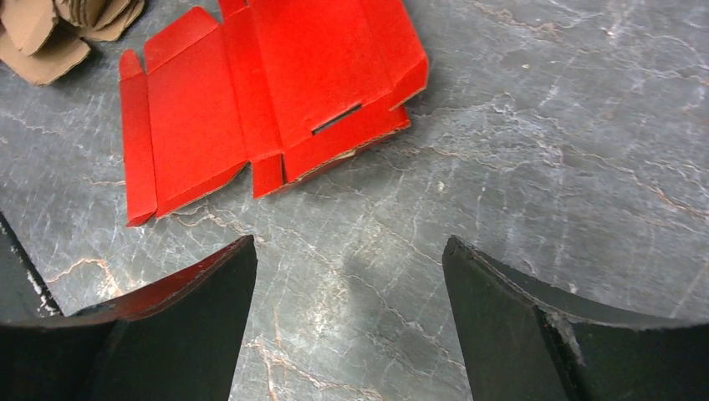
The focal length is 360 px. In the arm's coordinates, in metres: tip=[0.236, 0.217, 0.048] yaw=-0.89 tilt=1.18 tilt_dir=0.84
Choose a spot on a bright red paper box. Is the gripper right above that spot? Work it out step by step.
Bright red paper box: pixel (274, 89)
Where the gripper would land: (378, 253)
Error right in the picture ≈ -0.066 m
Error up in the picture ≈ 0.108 m
Picture right, in the arm's axes = (cos(yaw), sin(yaw)) = (cos(-0.89), sin(-0.89)) = (0.629, -0.777)
Picture up, in the arm's axes = (-sin(yaw), cos(yaw)) = (0.777, 0.629)
Move = error right × picture right + error up × picture up = -0.066 × (0.629, -0.777) + 0.108 × (0.777, 0.629) = (0.042, 0.119) m
New position = tip + move = (0.236, 0.217) + (0.042, 0.119) = (0.278, 0.336) m
Distance to move = √(0.042² + 0.119²) = 0.126 m
Lined up (within 0.02 m)? 0.126 ≥ 0.02, so no
